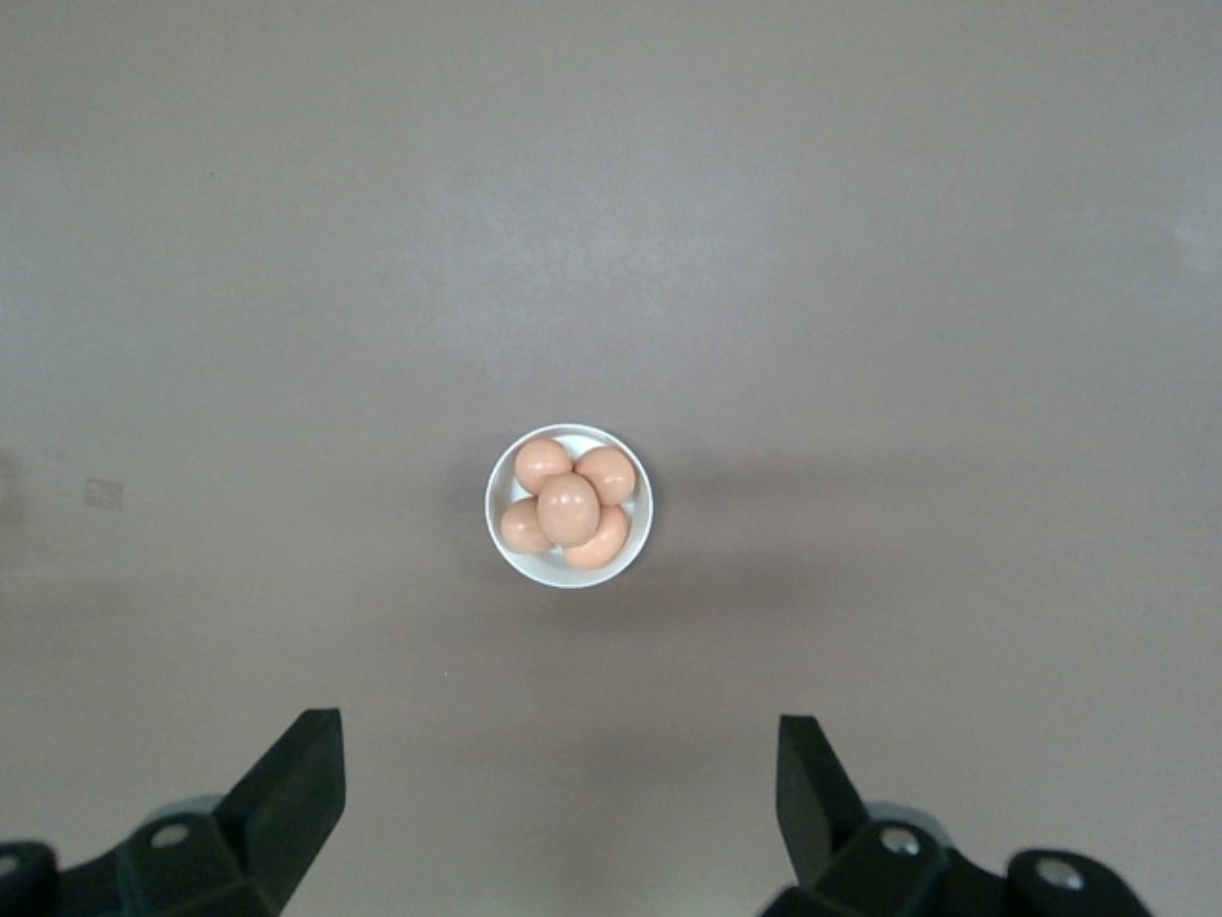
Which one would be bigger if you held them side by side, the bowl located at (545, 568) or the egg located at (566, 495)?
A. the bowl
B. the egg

A.

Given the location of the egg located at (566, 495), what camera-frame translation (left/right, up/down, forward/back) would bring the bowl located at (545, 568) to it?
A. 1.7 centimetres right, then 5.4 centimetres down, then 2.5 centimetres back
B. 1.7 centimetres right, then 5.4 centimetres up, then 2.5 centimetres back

B.

